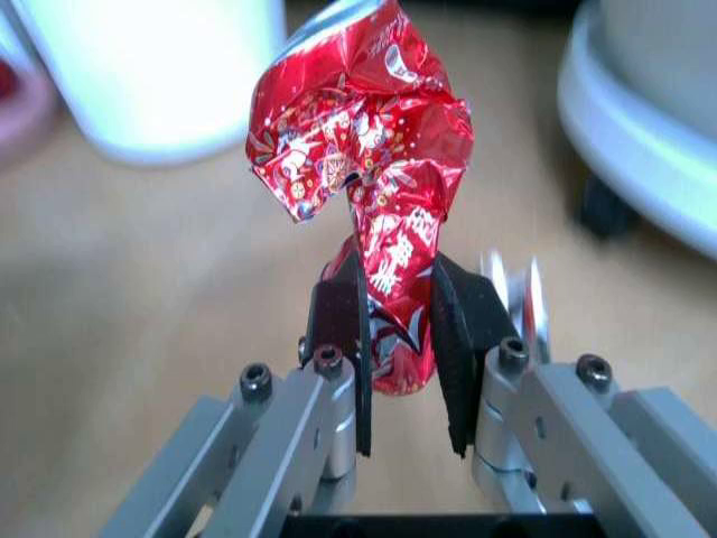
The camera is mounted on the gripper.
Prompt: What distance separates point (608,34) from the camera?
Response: I'd say 34.2cm.

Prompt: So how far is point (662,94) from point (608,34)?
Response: About 7.3cm.

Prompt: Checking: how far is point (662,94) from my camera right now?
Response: Around 30.2cm.

